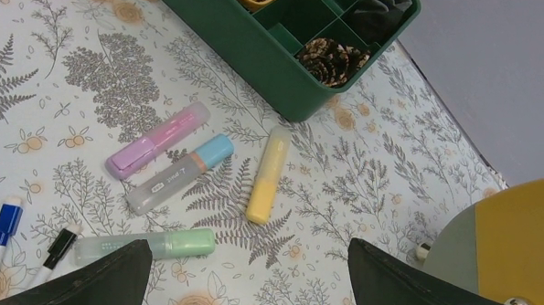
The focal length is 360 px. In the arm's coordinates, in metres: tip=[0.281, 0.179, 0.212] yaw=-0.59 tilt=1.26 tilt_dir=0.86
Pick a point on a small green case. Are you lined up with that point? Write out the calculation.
Small green case: at (261, 42)
Going straight down, the gripper lands at: (175, 296)
Error right in the image ≈ 0.053 m
Error up in the image ≈ 0.241 m
Image right, in the arm's axes = (cos(yaw), sin(yaw)) = (cos(-0.59), sin(-0.59)) = (0.831, -0.556)
Image up, in the arm's axes = (-sin(yaw), cos(yaw)) = (0.556, 0.831)
Move = error right × image right + error up × image up = 0.053 × (0.831, -0.556) + 0.241 × (0.556, 0.831) = (0.178, 0.171) m
New position = tip + move = (0.281, 0.179) + (0.178, 0.171) = (0.459, 0.350) m
Length of the move = √(0.178² + 0.171²) = 0.247 m
Lined up (within 0.02 m)? 0.247 ≥ 0.02, so no
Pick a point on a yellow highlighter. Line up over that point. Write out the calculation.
Yellow highlighter: at (262, 197)
Going straight down, the gripper lands at: (175, 296)
Error right in the image ≈ 0.076 m
Error up in the image ≈ 0.099 m
Image right, in the arm's axes = (cos(yaw), sin(yaw)) = (cos(-0.59), sin(-0.59)) = (0.831, -0.556)
Image up, in the arm's axes = (-sin(yaw), cos(yaw)) = (0.556, 0.831)
Move = error right × image right + error up × image up = 0.076 × (0.831, -0.556) + 0.099 × (0.556, 0.831) = (0.118, 0.040) m
New position = tip + move = (0.281, 0.179) + (0.118, 0.040) = (0.399, 0.219) m
Length of the move = √(0.118² + 0.040²) = 0.125 m
Lined up already (within 0.02 m)? 0.125 ≥ 0.02, so no
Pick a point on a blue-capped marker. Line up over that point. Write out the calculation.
Blue-capped marker: at (10, 214)
Going straight down, the gripper lands at: (175, 296)
Error right in the image ≈ -0.139 m
Error up in the image ≈ 0.057 m
Image right, in the arm's axes = (cos(yaw), sin(yaw)) = (cos(-0.59), sin(-0.59)) = (0.831, -0.556)
Image up, in the arm's axes = (-sin(yaw), cos(yaw)) = (0.556, 0.831)
Move = error right × image right + error up × image up = -0.139 × (0.831, -0.556) + 0.057 × (0.556, 0.831) = (-0.084, 0.125) m
New position = tip + move = (0.281, 0.179) + (-0.084, 0.125) = (0.197, 0.304) m
Length of the move = √((-0.084)² + 0.125²) = 0.151 m
Lined up already (within 0.02 m)? 0.151 ≥ 0.02, so no
